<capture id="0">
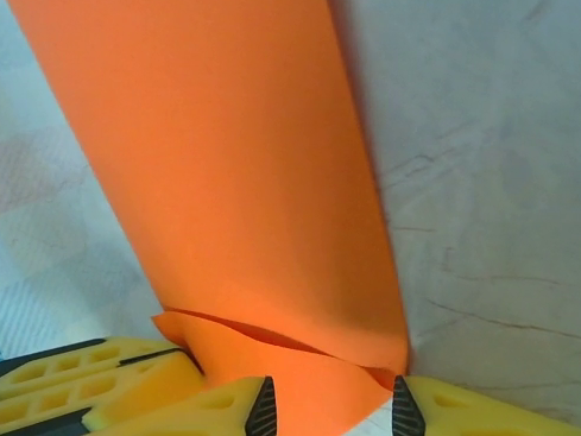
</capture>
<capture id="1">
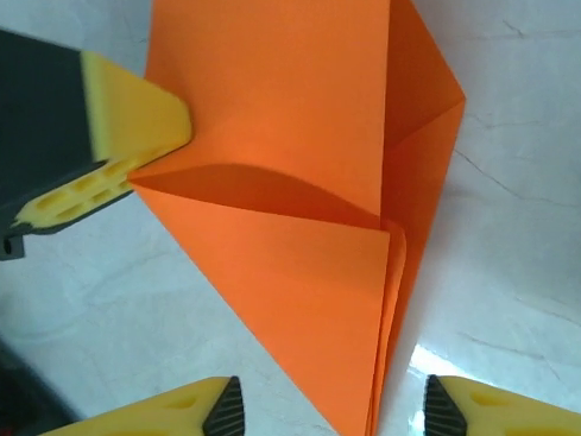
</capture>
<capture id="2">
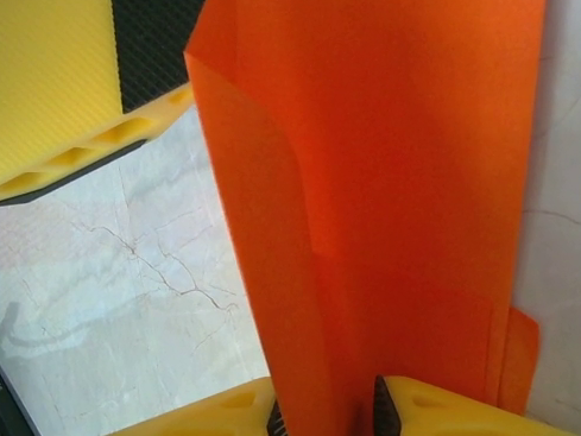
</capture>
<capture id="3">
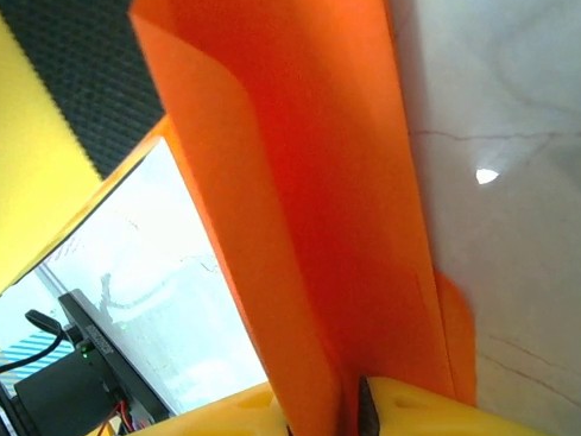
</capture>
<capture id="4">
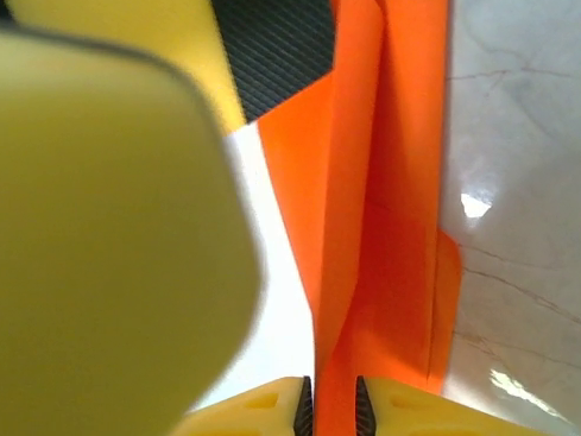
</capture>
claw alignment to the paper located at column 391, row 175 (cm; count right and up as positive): [1.1, 4.2]
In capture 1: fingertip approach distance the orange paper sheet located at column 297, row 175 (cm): 7.7
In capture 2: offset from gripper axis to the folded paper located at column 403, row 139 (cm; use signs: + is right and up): [1.2, 4.9]
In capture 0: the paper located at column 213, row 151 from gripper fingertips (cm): 5.8
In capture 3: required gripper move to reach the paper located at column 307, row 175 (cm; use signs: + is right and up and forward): [-0.4, 4.8, -0.1]
